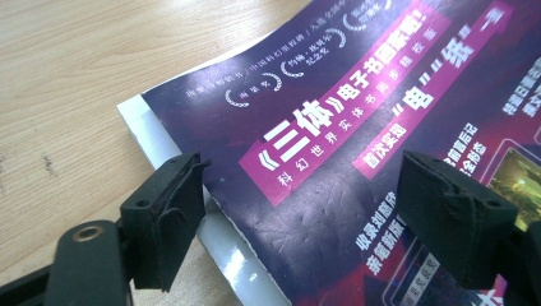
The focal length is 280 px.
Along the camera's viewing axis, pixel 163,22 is 21.1cm out.
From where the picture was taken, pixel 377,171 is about 9.7cm away.
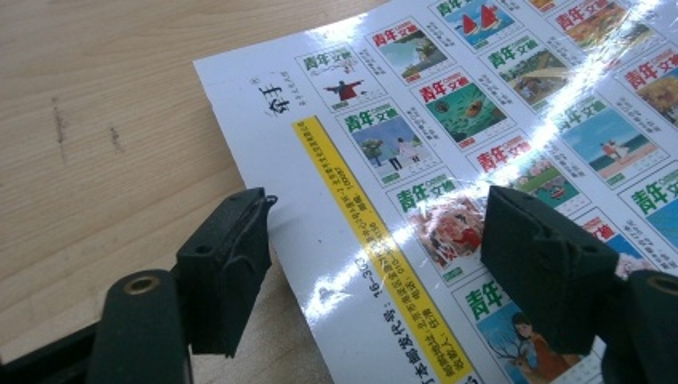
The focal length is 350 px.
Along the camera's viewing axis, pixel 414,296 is 8.7cm out.
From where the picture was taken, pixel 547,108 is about 13.3cm away.
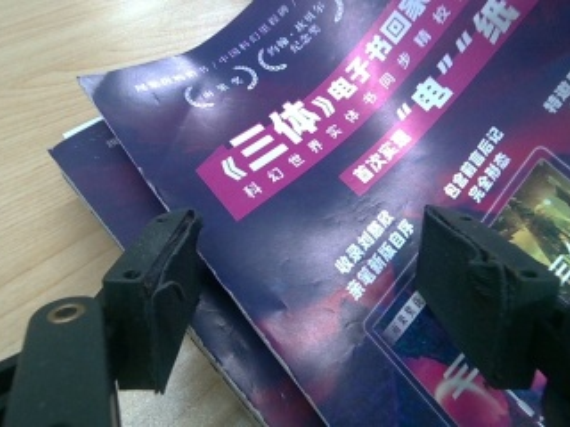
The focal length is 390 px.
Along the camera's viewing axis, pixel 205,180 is 12.6cm out.
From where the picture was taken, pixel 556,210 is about 12.6cm away.
